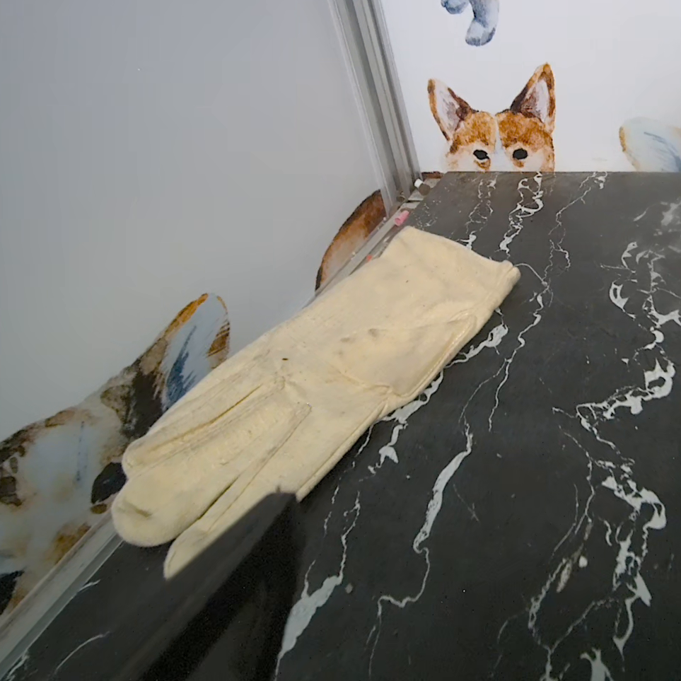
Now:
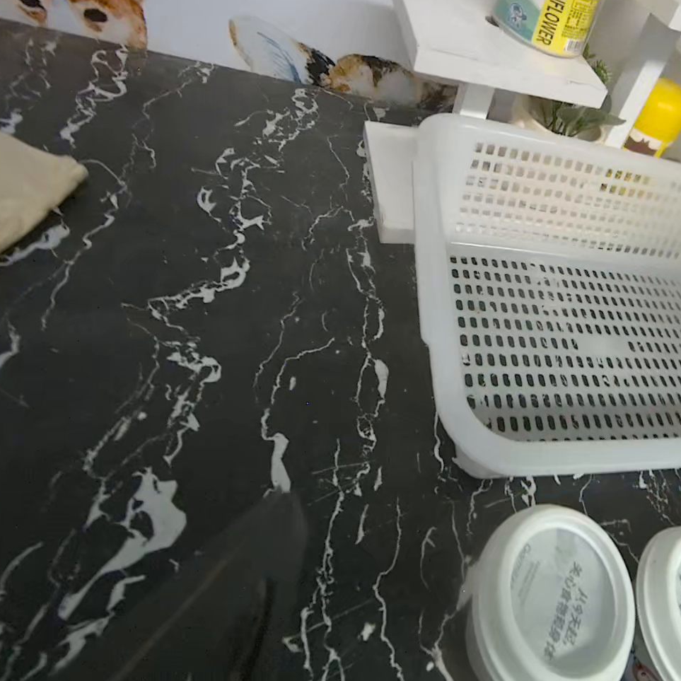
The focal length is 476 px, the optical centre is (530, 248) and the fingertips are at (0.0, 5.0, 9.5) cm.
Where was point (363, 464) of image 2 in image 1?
out of view
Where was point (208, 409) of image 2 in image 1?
[658, 572]
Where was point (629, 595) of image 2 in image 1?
out of view
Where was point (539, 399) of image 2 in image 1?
out of view
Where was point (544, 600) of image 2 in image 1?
out of view
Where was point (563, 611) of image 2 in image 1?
out of view
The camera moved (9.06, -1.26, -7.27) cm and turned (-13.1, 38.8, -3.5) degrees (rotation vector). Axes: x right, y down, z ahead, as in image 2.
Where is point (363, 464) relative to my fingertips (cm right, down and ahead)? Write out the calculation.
In image 1: out of view, so can't triangulate
Depth by eye ≈ 27.7 cm
Right of the camera ≈ -9.7 cm
Down from the camera ≈ 11.8 cm
From the fingertips = (right, down, depth) − fingertips = (-9.7, 11.8, 27.7) − (0.0, 5.0, 9.5) = (-9.7, 6.8, 18.2) cm
Would closing now pinch that exact spot? no
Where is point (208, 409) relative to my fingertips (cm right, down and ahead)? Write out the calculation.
In image 1: (658, 572)
Lens distortion: small
Corrected for the turn = (658, 572) rotated by (13.1, -38.8, 3.5) degrees = (307, 442)
Disparity in x = 307 − 208 = 99 px
Pixels from centre = 307 − 530 = -223 px
Depth = (focal length × move right − pixels from centre × move ahead) / disparity = (476 × 9.06 − (-223) × (-7.27)) / 99 = (4312.56 − 1621.21) / 99 = 2691.35 / 99 = 27.2 cm
Right of the camera ≈ -18.4 cm
Down from the camera ≈ 8.6 cm
From the fingertips = (right, down, depth) − fingertips = (-18.4, 8.6, 27.2) − (0.0, 5.0, 9.5) = (-18.4, 3.6, 17.7) cm
Would closing now pinch that exact spot? no
